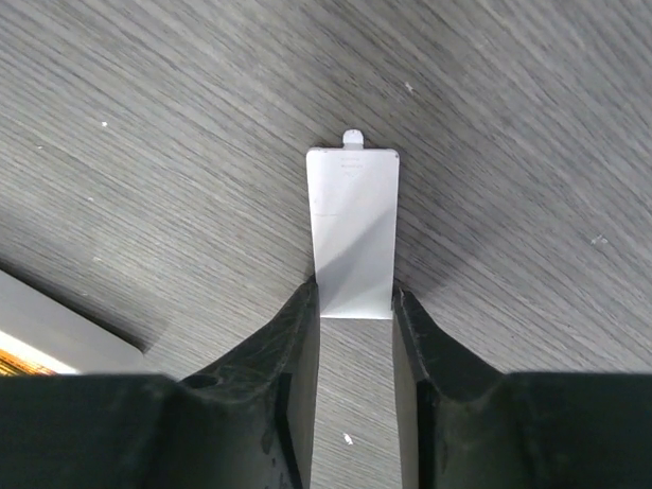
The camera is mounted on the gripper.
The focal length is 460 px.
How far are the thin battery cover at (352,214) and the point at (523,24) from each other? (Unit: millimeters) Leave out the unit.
63

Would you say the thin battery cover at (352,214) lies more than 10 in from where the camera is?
No

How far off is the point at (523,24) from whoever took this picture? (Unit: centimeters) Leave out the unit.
9.6

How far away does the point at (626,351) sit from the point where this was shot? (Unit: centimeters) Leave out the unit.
15.5

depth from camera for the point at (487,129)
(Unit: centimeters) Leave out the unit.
11.2

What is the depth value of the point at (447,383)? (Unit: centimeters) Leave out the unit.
7.0

